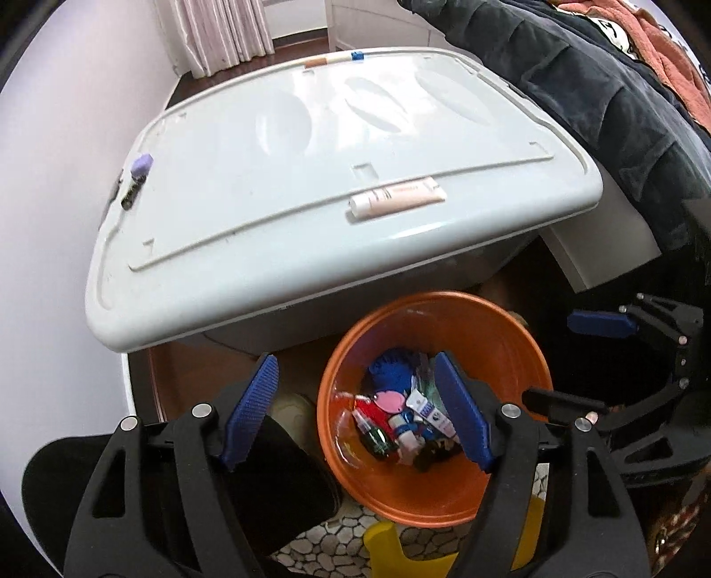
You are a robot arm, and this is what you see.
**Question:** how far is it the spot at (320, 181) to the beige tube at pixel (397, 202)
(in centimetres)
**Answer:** 7.3

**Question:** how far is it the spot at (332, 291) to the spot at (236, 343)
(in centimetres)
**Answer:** 23.0

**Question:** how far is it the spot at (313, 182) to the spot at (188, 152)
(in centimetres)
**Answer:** 20.1

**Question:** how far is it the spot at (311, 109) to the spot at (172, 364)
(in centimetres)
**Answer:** 61.3

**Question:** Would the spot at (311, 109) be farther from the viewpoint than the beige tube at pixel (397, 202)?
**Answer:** yes

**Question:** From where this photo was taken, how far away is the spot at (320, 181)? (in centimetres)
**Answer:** 23.0

